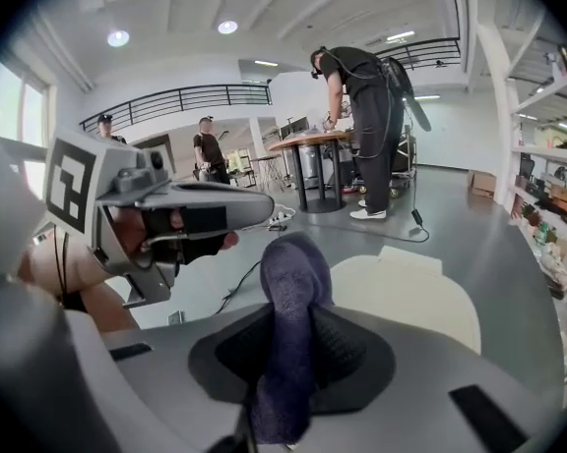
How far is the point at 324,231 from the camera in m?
1.159

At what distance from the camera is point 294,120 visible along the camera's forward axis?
3900mm

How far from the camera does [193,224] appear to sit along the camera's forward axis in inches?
3.91

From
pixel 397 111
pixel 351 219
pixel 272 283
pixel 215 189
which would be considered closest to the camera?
pixel 272 283

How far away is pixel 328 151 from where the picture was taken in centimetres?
197.4

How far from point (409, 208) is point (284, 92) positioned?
4.896 m

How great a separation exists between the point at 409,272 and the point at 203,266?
117.7 centimetres

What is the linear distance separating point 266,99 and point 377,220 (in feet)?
19.304

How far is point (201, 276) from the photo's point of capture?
2.980 feet

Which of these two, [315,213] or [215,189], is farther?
[315,213]

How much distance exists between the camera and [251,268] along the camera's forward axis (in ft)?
2.952

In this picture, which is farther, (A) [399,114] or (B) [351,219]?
(B) [351,219]

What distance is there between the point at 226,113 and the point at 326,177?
4.201 m

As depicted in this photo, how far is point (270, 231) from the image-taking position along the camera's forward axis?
4.439ft

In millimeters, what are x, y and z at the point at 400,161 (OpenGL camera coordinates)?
(1783, 1015, -1808)

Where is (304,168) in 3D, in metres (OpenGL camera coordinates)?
(0.373, 1.043, -2.542)

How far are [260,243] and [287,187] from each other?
2.269 m

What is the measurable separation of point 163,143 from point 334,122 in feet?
3.848

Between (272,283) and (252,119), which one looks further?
(252,119)

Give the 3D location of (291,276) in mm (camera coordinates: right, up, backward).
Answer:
(6, -36, -102)

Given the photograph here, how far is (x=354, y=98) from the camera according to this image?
74.9cm

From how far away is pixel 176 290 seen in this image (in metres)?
0.813

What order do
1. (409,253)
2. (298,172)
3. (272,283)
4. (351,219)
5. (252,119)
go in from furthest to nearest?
(252,119)
(298,172)
(351,219)
(409,253)
(272,283)
